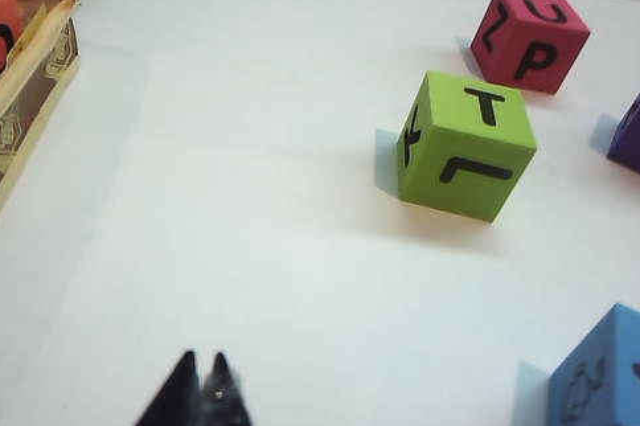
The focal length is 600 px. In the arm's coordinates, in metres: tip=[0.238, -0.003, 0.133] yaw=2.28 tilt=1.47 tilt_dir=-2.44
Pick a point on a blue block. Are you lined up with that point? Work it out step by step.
Blue block: at (615, 385)
Spot straight below the gripper: below the image
Error right in the image ≈ 0.129 m
Error up in the image ≈ 0.055 m
Image right, in the arm's axes = (cos(yaw), sin(yaw)) = (cos(2.28), sin(2.28)) = (-0.651, 0.759)
Image up, in the arm's axes = (-sin(yaw), cos(yaw)) = (-0.759, -0.651)
Move = error right · image right + error up · image up = 0.129 · (-0.651, 0.759) + 0.055 · (-0.759, -0.651) = (-0.126, 0.062) m
New position = tip + move = (0.238, -0.003) + (-0.126, 0.062) = (0.112, 0.059) m
Distance to move = √((-0.126)² + 0.062²) = 0.140 m
Lined up (within 0.02 m)? 0.140 ≥ 0.02, so no
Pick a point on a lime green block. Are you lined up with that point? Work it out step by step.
Lime green block: at (466, 146)
Spot straight below the gripper: below the image
Error right in the image ≈ 0.114 m
Error up in the image ≈ 0.176 m
Image right, in the arm's axes = (cos(yaw), sin(yaw)) = (cos(2.28), sin(2.28)) = (-0.651, 0.759)
Image up, in the arm's axes = (-sin(yaw), cos(yaw)) = (-0.759, -0.651)
Move = error right · image right + error up · image up = 0.114 · (-0.651, 0.759) + 0.176 · (-0.759, -0.651) = (-0.208, -0.028) m
New position = tip + move = (0.238, -0.003) + (-0.208, -0.028) = (0.030, -0.031) m
Distance to move = √((-0.208)² + (-0.028)²) = 0.210 m
Lined up (within 0.02 m)? 0.210 ≥ 0.02, so no
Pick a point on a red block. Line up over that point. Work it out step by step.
Red block: at (529, 39)
Spot straight below the gripper: below the image
Error right in the image ≈ 0.194 m
Error up in the image ≈ 0.312 m
Image right, in the arm's axes = (cos(yaw), sin(yaw)) = (cos(2.28), sin(2.28)) = (-0.651, 0.759)
Image up, in the arm's axes = (-sin(yaw), cos(yaw)) = (-0.759, -0.651)
Move = error right · image right + error up · image up = 0.194 · (-0.651, 0.759) + 0.312 · (-0.759, -0.651) = (-0.363, -0.056) m
New position = tip + move = (0.238, -0.003) + (-0.363, -0.056) = (-0.125, -0.059) m
Distance to move = √((-0.363)² + (-0.056)²) = 0.367 m
Already lined up (within 0.02 m)? 0.367 ≥ 0.02, so no
